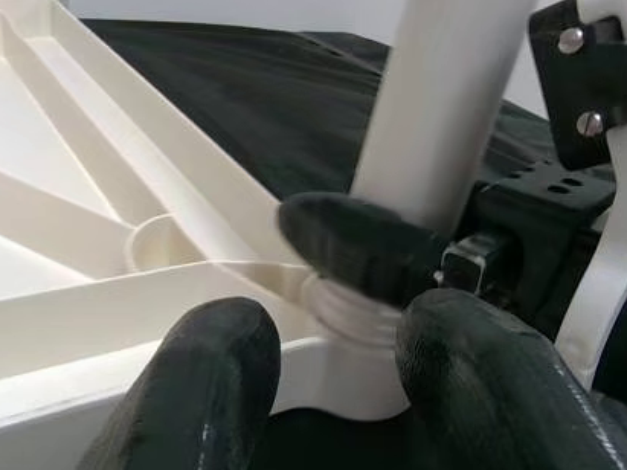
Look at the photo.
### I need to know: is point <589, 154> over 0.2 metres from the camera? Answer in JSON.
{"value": false}

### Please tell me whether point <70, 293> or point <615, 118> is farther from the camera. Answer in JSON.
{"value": "point <70, 293>"}

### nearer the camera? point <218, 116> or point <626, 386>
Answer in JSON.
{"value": "point <626, 386>"}

